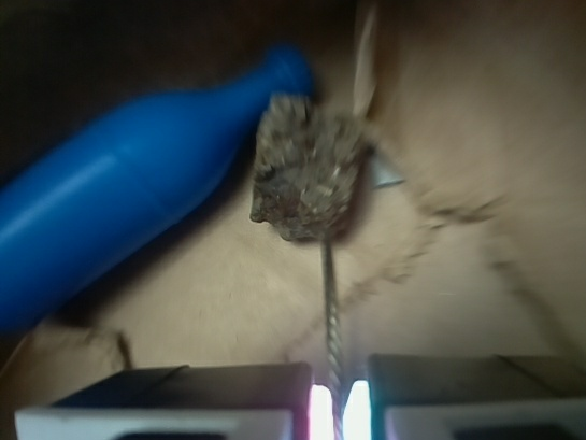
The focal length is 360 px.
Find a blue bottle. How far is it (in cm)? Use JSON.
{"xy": [142, 166], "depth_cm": 8.3}
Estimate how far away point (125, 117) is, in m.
0.085
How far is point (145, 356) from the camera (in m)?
0.103
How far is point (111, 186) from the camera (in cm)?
8.2
